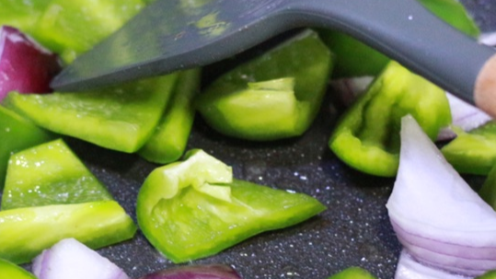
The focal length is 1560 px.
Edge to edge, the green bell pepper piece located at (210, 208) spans 3 cm.
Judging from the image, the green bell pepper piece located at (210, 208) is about 5 cm long.
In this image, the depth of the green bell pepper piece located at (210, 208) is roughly 46 cm.
